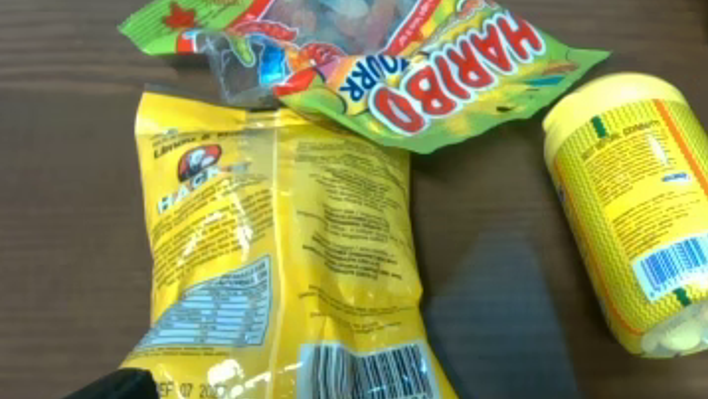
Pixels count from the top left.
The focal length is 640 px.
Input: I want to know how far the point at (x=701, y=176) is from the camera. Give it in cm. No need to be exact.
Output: approx. 19 cm
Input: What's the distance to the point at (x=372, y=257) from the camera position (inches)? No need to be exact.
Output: approx. 8 in
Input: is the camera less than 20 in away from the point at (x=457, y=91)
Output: yes
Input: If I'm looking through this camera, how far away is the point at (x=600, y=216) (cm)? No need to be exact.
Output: approx. 20 cm
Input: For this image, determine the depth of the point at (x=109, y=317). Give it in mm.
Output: approx. 244 mm
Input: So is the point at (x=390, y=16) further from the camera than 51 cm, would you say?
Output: no
